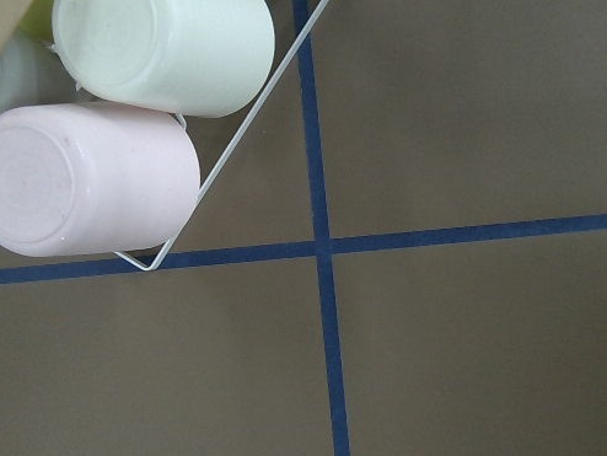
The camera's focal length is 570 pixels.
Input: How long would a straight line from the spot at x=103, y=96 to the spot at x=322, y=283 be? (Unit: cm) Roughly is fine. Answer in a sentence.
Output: I get 19 centimetres.
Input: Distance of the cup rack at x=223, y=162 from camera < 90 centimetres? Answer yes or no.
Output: Yes.
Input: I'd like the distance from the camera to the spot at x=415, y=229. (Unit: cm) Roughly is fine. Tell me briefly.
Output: About 37 centimetres.
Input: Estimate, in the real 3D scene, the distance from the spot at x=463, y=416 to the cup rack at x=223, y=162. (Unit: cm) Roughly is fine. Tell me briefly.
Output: About 22 centimetres, straight-line.
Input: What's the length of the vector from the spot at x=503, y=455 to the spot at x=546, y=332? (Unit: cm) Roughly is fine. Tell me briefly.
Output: 8 centimetres
